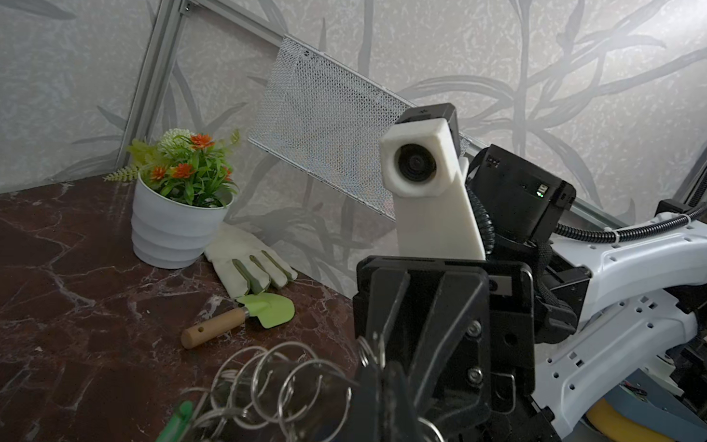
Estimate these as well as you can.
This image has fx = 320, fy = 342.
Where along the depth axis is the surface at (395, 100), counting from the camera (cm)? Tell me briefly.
The depth is 58.8 centimetres.
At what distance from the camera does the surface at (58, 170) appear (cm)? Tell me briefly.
61.4 centimetres, roughly.
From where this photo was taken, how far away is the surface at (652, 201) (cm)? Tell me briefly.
The surface at (652, 201) sits about 58.3 centimetres away.
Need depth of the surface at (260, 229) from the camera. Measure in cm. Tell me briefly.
74.4 centimetres.
